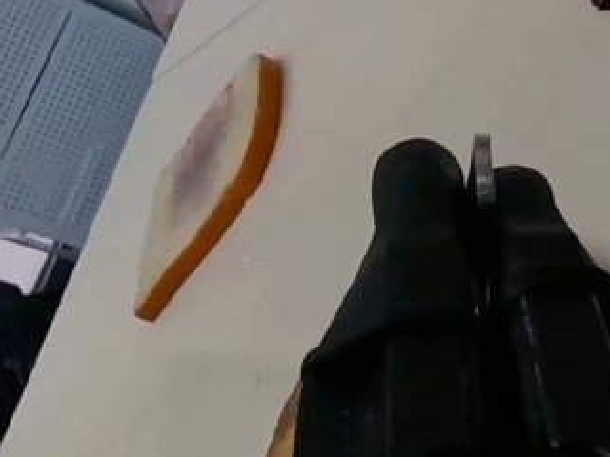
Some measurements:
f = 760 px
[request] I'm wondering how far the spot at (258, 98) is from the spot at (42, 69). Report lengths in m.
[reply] My estimate is 1.287 metres.
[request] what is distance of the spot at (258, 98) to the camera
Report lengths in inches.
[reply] I'd estimate 14.5 inches.
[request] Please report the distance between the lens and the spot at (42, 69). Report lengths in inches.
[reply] About 60.2 inches.
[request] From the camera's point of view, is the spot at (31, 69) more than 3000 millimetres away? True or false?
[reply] False
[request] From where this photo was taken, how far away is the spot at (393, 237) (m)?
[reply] Approximately 0.080 metres.
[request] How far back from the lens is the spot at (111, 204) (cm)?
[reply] The spot at (111, 204) sits about 66.9 centimetres away.
